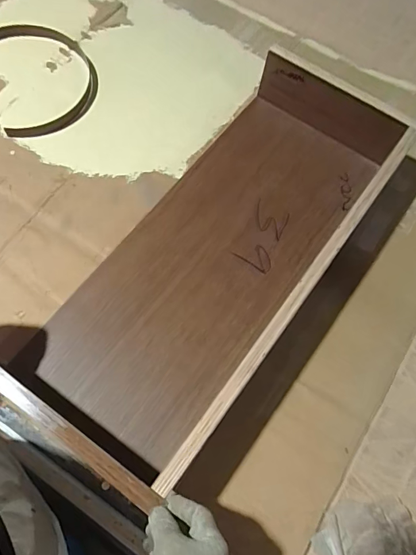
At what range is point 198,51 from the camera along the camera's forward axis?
0.871 meters

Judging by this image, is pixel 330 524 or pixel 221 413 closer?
pixel 221 413

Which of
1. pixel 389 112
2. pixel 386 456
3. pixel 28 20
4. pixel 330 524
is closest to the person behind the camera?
pixel 330 524

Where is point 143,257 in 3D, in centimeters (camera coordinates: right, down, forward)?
(-10.6, -2.7, 64.9)

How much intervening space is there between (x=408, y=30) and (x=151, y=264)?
763mm

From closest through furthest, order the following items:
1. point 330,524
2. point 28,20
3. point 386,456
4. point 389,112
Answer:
point 330,524
point 386,456
point 389,112
point 28,20

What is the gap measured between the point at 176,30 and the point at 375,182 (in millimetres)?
551

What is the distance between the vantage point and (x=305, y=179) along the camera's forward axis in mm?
736

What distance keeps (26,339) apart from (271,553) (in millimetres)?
455

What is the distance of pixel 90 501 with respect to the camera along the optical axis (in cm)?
53.2

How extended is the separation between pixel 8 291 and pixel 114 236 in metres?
0.192

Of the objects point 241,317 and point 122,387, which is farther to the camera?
point 241,317

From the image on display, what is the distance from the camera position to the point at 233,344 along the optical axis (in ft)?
1.999

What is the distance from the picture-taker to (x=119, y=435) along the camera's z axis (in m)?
0.526

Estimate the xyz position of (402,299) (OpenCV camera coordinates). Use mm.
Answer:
(317, 43, 694)

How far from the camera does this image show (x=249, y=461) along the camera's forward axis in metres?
0.551

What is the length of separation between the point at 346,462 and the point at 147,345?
0.330 meters

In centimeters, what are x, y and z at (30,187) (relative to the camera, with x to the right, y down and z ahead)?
(-31.5, -15.4, 70.7)

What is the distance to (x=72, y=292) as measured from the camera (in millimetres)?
632

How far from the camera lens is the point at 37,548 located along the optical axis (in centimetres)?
35.8

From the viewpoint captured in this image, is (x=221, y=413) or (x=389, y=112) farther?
(x=389, y=112)

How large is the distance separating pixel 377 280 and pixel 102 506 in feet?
1.831

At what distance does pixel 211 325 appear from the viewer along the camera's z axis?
0.617m
